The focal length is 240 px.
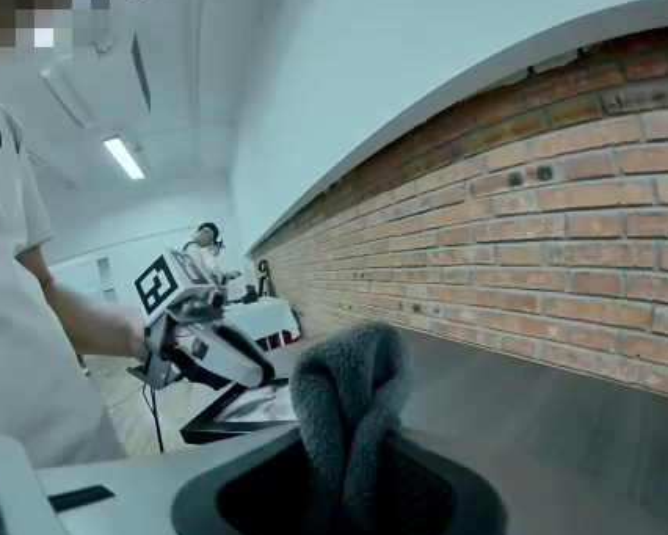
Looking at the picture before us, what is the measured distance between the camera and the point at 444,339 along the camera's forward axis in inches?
28.36

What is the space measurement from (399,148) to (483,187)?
35.8 cm

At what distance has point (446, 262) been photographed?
2.291 ft

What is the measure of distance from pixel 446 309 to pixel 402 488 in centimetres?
74.1

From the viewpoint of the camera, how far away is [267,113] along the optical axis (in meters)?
1.68

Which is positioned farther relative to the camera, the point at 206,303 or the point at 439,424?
the point at 439,424

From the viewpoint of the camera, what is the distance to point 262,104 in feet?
5.72

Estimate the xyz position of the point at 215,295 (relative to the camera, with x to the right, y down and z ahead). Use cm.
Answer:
(-15.4, 3.3, 29.2)

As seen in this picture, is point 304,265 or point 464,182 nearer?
point 464,182

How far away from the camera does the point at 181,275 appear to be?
240 mm

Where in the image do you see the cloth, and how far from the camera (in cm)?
[348, 414], 8.2 cm

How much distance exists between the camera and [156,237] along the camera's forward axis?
3652 mm

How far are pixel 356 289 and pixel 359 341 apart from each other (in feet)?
3.71

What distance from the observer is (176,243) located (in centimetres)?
375.3

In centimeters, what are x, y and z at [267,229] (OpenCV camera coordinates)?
(-62.2, -36.0, 222.4)

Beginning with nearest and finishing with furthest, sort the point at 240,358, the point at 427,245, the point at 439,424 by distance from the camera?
the point at 240,358 → the point at 439,424 → the point at 427,245

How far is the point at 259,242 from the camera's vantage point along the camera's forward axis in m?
3.00

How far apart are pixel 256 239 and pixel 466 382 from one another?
2.71 metres
